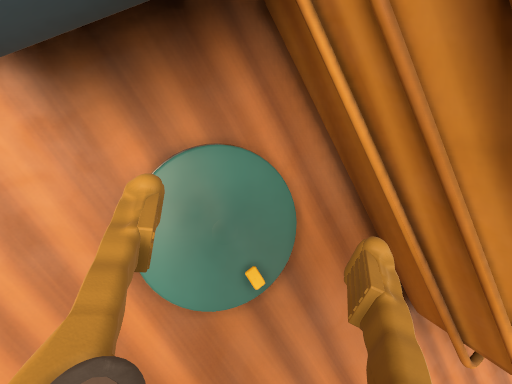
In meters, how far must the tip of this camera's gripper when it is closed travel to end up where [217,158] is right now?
0.077

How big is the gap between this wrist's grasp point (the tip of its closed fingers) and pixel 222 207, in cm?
6.0

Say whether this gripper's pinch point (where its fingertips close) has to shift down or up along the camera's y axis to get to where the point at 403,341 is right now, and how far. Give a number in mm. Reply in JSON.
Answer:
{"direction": "down", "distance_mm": 28}

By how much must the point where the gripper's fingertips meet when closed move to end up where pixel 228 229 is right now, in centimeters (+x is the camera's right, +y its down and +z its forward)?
(-2.2, 0.8, 5.3)

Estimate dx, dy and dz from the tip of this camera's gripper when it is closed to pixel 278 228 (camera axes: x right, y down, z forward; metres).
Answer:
(0.016, 0.011, 0.074)

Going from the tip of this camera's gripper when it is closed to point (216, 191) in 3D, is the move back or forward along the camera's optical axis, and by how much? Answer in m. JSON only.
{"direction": "forward", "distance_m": 0.053}

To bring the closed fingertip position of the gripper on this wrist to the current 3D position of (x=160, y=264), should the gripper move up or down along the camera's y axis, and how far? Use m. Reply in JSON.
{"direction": "down", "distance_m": 0.032}

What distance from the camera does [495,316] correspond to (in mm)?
166

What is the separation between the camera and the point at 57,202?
0.556 feet

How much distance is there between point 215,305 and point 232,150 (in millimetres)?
120

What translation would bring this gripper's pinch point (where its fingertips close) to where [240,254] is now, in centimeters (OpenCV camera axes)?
(-1.4, 2.9, 6.0)

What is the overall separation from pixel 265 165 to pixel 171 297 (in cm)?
12.1

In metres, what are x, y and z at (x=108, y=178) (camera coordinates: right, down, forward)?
(-0.104, -0.009, 0.179)

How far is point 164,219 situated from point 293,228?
0.104 m

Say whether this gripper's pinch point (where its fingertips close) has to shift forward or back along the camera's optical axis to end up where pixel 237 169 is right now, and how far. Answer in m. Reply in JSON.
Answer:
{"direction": "forward", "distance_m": 0.060}

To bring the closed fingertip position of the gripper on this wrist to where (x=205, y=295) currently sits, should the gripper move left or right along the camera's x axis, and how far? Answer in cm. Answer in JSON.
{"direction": "left", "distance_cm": 4.0}

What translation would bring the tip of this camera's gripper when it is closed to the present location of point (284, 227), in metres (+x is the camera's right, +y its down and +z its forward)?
(0.021, 0.010, 0.076)

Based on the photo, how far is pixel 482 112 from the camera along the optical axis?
0.365 ft

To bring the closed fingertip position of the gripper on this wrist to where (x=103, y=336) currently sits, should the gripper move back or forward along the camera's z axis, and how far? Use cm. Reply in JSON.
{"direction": "back", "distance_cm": 7.7}

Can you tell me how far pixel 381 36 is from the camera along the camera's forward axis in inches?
5.18
